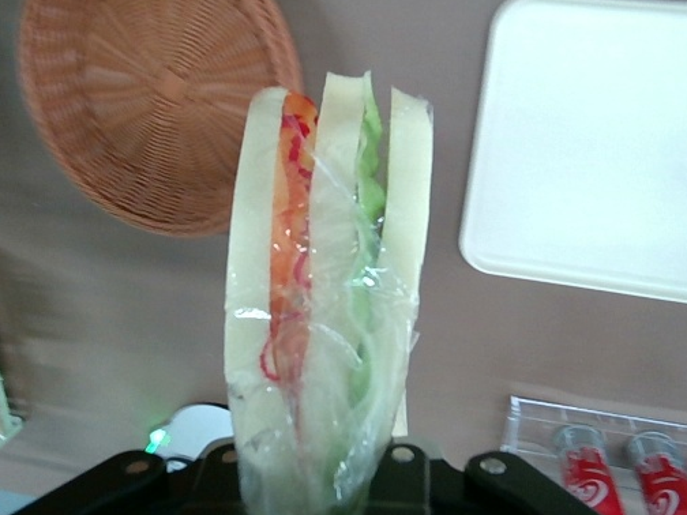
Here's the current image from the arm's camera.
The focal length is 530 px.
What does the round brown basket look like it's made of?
It looks like woven wicker or a similar wicker-style material.
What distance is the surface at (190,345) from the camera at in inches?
about 27.3 in
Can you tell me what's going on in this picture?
A black gripper is holding up a sandwich in clear wrap above a grayish surface with a round basket, a white tray and two red containers in a clear holder.
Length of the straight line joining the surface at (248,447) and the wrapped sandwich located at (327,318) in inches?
about 1.2 in
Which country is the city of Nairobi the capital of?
Kenya
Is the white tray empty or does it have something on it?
The part of the white tray in view is empty.
